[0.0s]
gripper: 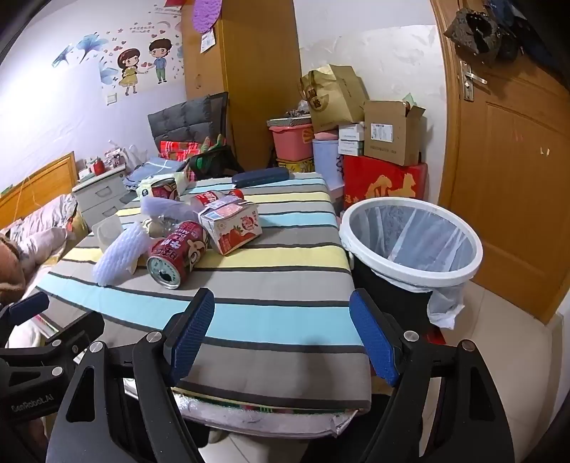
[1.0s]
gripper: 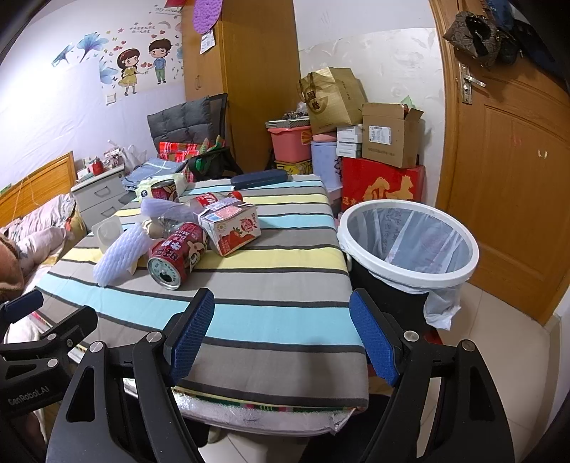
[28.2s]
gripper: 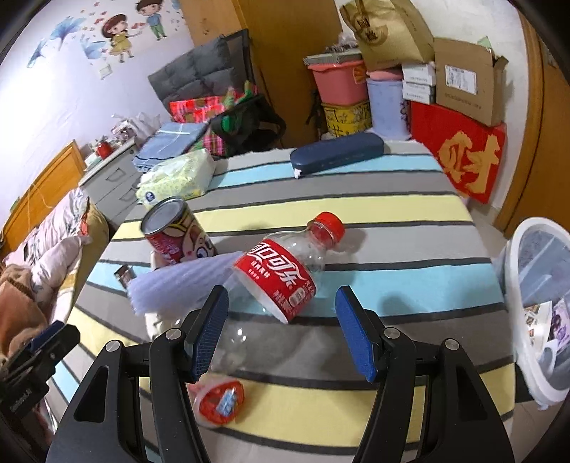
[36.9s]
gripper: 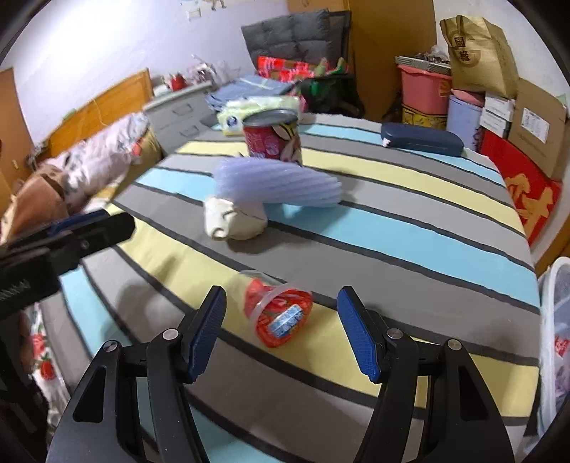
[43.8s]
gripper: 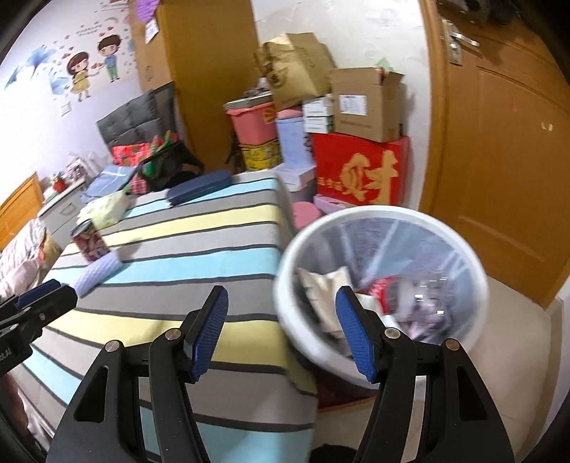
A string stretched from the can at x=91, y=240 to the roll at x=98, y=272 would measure 5.5 centimetres.
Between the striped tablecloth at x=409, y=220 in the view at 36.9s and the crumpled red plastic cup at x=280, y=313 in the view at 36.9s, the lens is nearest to the crumpled red plastic cup.
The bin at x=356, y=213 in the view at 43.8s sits 29.2 centimetres from the camera.
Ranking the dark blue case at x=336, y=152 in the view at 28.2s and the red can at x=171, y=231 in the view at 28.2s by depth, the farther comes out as the dark blue case.
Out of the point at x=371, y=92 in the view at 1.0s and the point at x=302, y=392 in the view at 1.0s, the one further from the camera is the point at x=371, y=92 in the view at 1.0s.
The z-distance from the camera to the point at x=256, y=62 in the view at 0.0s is 95.7 centimetres.
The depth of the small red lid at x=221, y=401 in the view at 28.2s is 11.9 centimetres.
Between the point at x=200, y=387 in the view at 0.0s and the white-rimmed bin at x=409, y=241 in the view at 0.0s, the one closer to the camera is the point at x=200, y=387 in the view at 0.0s.
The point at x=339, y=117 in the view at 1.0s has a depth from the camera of 86.4 centimetres.
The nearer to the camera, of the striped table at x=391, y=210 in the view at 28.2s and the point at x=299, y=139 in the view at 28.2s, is the striped table at x=391, y=210 in the view at 28.2s.
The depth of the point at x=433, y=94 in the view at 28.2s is 50.9 centimetres.
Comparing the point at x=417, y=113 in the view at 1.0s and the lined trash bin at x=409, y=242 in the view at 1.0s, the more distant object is the point at x=417, y=113 in the view at 1.0s.
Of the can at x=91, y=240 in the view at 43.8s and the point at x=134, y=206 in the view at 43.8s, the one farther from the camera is the point at x=134, y=206 in the view at 43.8s.
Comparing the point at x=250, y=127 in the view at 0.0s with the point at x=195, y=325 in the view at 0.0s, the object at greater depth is the point at x=250, y=127 in the view at 0.0s.
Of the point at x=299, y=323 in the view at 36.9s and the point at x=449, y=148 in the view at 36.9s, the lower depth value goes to the point at x=299, y=323 in the view at 36.9s.
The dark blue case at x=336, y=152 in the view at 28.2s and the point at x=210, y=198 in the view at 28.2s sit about 20.4 centimetres from each other.
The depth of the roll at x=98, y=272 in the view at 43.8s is 25.1 centimetres.
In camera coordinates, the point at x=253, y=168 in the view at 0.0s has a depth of 124.4 centimetres.
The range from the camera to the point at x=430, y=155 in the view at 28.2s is 27.1 centimetres.
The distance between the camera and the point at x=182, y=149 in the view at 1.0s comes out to 97.6 centimetres.
